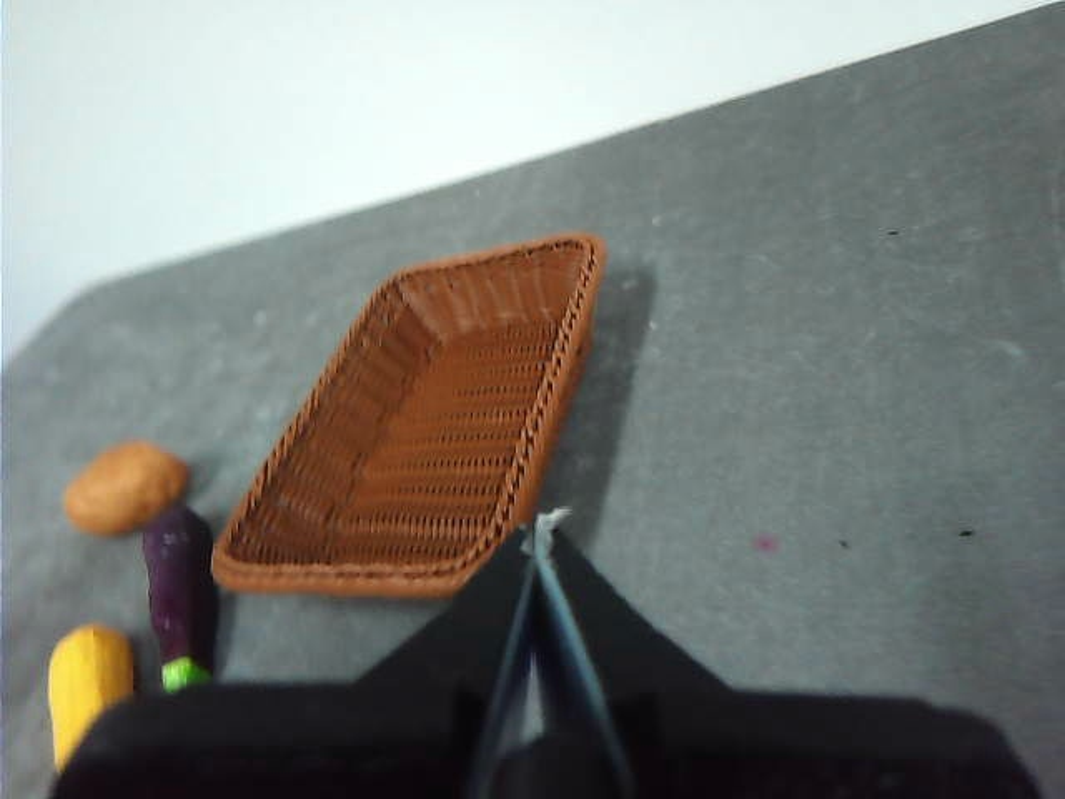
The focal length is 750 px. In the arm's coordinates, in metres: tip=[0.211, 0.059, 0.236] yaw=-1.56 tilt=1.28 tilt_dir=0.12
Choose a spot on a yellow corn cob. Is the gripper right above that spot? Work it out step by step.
Yellow corn cob: at (87, 683)
Spot straight below the gripper: below the image
Offset right in the image ~ -0.352 m
Offset up in the image ~ 0.147 m
Image right, in the arm's axes = (cos(yaw), sin(yaw)) = (cos(-1.56), sin(-1.56)) = (0.011, -1.000)
Image up, in the arm's axes = (-sin(yaw), cos(yaw)) = (1.000, 0.011)
Move = offset right * image right + offset up * image up = -0.352 * (0.011, -1.000) + 0.147 * (1.000, 0.011) = (0.143, 0.354) m
New position = tip + move = (0.211, 0.059) + (0.143, 0.354) = (0.354, 0.413) m
Length of the move = sqrt(0.143**2 + 0.354**2) = 0.382 m
Lined up (within 0.02 m)? 0.382 >= 0.02, so no
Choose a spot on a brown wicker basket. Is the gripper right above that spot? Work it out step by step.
Brown wicker basket: at (425, 426)
Spot straight below the gripper: below the image
Offset right in the image ~ -0.165 m
Offset up in the image ~ 0.315 m
Image right, in the arm's axes = (cos(yaw), sin(yaw)) = (cos(-1.56), sin(-1.56)) = (0.011, -1.000)
Image up, in the arm's axes = (-sin(yaw), cos(yaw)) = (1.000, 0.011)
Move = offset right * image right + offset up * image up = -0.165 * (0.011, -1.000) + 0.315 * (1.000, 0.011) = (0.313, 0.168) m
New position = tip + move = (0.211, 0.059) + (0.313, 0.168) = (0.524, 0.227) m
Length of the move = sqrt(0.313**2 + 0.168**2) = 0.355 m
Lined up (within 0.02 m)? 0.355 >= 0.02, so no
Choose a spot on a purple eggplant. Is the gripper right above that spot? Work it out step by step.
Purple eggplant: at (180, 586)
Spot straight below the gripper: below the image
Offset right in the image ~ -0.312 m
Offset up in the image ~ 0.204 m
Image right, in the arm's axes = (cos(yaw), sin(yaw)) = (cos(-1.56), sin(-1.56)) = (0.011, -1.000)
Image up, in the arm's axes = (-sin(yaw), cos(yaw)) = (1.000, 0.011)
Move = offset right * image right + offset up * image up = -0.312 * (0.011, -1.000) + 0.204 * (1.000, 0.011) = (0.201, 0.314) m
New position = tip + move = (0.211, 0.059) + (0.201, 0.314) = (0.412, 0.373) m
Length of the move = sqrt(0.201**2 + 0.314**2) = 0.373 m
Lined up (within 0.02 m)? 0.373 >= 0.02, so no
